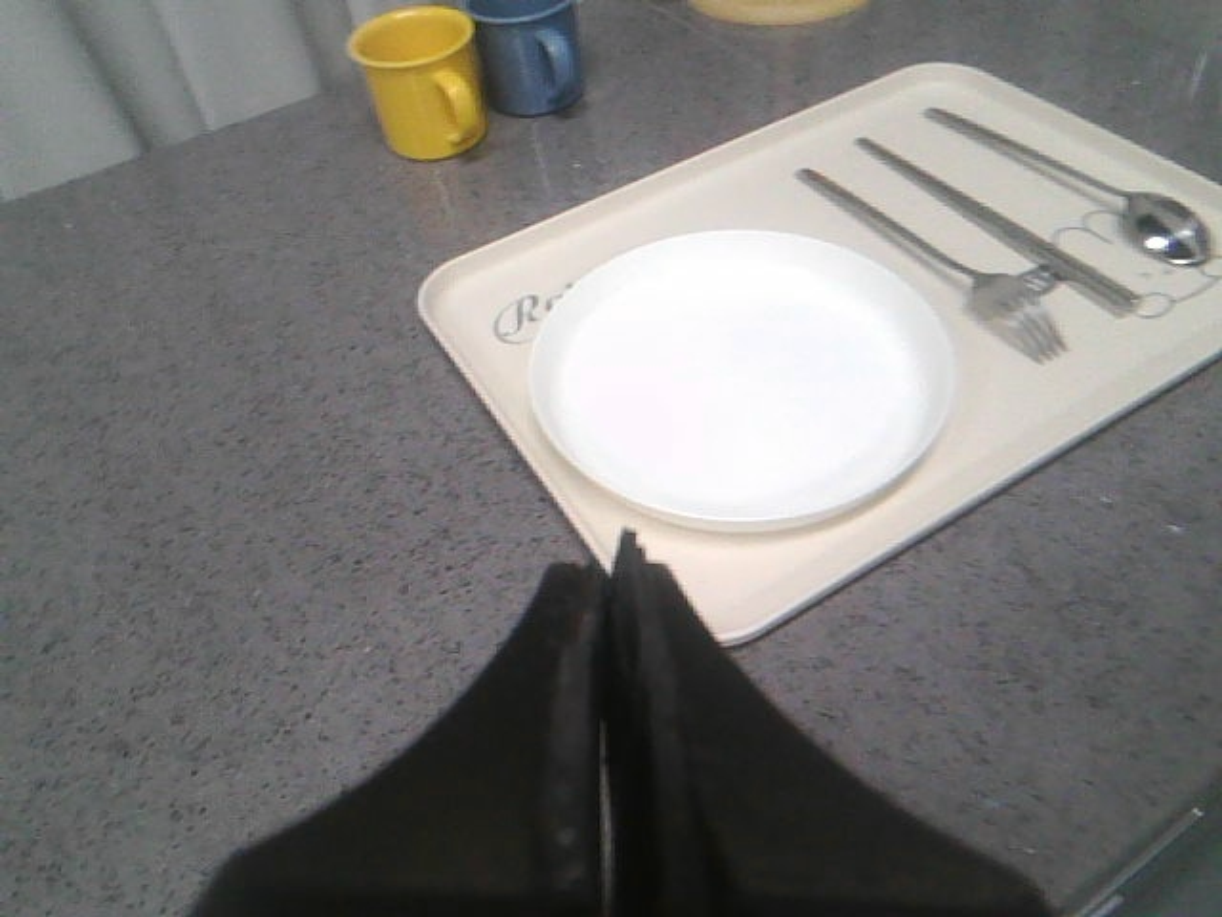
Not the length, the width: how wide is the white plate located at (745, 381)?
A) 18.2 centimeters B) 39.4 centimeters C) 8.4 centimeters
A

